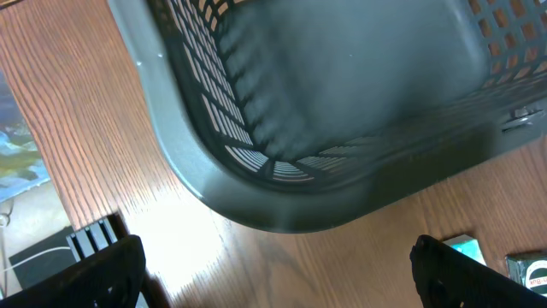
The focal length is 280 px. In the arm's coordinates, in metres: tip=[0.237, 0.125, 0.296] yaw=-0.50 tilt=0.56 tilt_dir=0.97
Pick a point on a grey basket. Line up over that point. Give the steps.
Grey basket: at (214, 197)
Spot straight below the gripper: (266, 227)
Gap right in the image ≈ -0.028 m
Gap up in the image ≈ 0.016 m
Image right, in the arm's axes = (cos(yaw), sin(yaw)) = (cos(-0.50), sin(-0.50)) = (0.878, -0.479)
Image up, in the arm's axes = (-sin(yaw), cos(yaw)) = (0.479, 0.878)
Move = gap right * image right + gap up * image up = -0.028 * (0.878, -0.479) + 0.016 * (0.479, 0.878) = (-0.017, 0.027) m
Target = tip + move = (0.237, 0.125) + (-0.017, 0.027) = (0.220, 0.152) m
Length of the move = sqrt((-0.017)^2 + 0.027^2) = 0.032 m
Lined up to begin with (within 0.02 m)? 0.032 >= 0.02, so no
